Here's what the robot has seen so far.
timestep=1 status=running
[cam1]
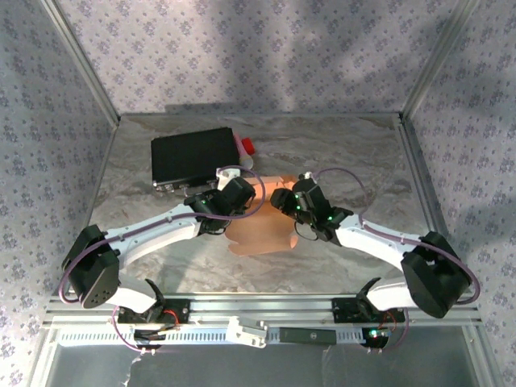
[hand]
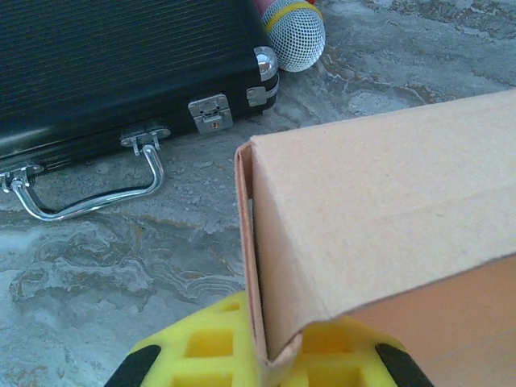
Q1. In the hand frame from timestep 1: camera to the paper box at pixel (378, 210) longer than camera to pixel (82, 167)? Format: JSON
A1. {"value": false}

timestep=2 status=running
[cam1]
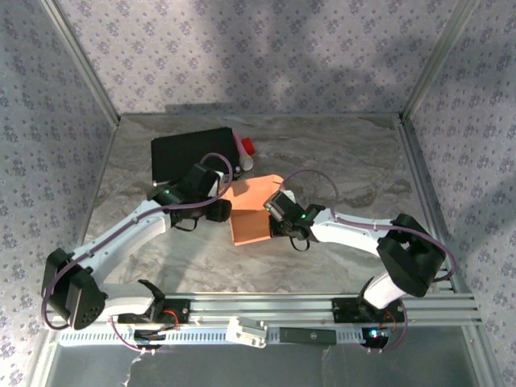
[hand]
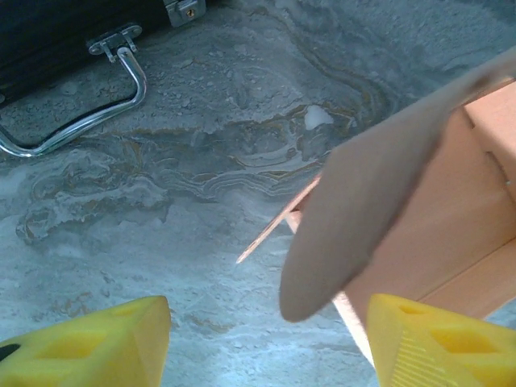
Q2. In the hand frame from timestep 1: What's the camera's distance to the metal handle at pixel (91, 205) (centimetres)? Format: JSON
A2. {"value_cm": 23.4}

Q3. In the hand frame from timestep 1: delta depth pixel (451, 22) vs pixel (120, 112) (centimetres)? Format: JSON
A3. {"value_cm": 8.1}

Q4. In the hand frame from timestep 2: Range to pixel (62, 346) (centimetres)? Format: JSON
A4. {"value_cm": 6.8}

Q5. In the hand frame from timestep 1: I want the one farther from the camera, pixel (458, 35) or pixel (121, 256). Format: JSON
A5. {"value": "pixel (458, 35)"}

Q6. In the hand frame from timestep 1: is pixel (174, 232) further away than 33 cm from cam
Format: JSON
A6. {"value": false}

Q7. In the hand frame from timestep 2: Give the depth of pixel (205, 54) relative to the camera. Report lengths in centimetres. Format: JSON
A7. {"value_cm": 23.2}

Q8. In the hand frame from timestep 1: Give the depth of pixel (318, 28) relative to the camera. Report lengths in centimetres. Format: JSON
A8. {"value_cm": 23.4}

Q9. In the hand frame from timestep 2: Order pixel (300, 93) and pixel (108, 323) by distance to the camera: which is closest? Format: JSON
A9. {"value": "pixel (108, 323)"}

